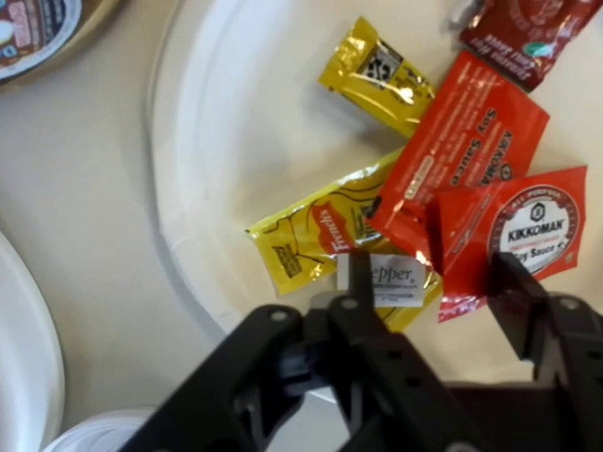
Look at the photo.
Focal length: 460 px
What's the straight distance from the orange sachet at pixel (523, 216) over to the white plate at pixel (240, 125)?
Approximately 113 millimeters.
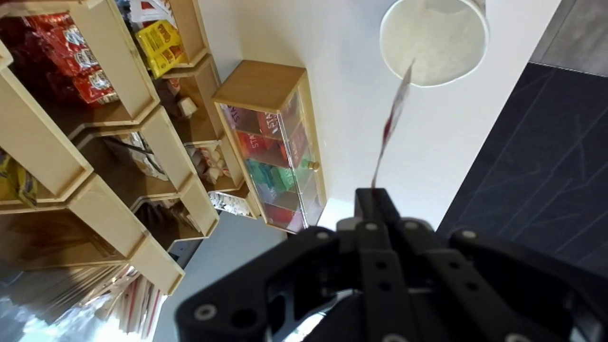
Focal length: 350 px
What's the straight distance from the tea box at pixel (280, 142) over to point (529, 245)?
Approximately 1857 millimeters.
